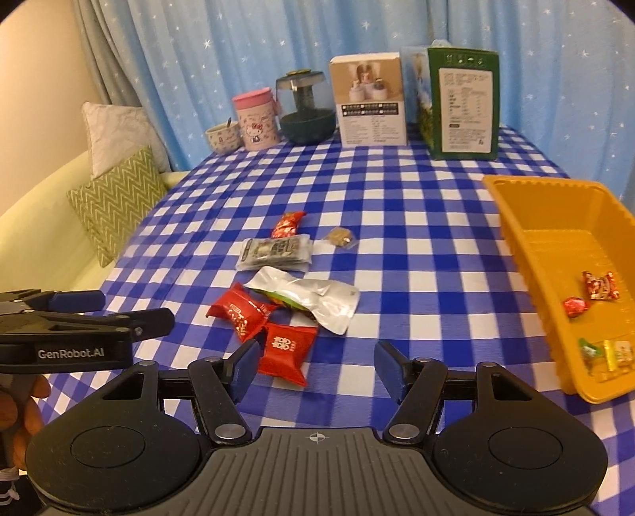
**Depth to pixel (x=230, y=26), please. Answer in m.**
0.694

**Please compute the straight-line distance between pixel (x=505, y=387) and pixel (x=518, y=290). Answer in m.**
0.237

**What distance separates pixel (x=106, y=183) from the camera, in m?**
0.934

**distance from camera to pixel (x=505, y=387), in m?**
0.071

